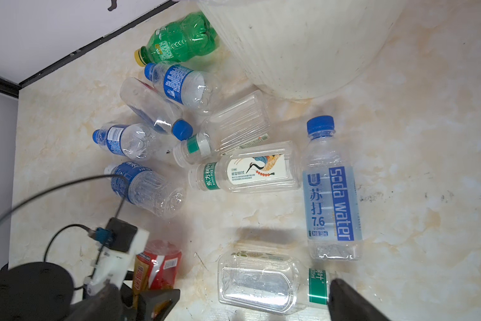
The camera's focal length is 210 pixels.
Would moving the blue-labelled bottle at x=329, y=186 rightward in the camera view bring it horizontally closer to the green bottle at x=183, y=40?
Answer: no
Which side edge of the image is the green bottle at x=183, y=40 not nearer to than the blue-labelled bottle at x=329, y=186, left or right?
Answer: right
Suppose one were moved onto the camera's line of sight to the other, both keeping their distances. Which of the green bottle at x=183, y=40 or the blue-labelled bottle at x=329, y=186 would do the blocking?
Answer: the blue-labelled bottle
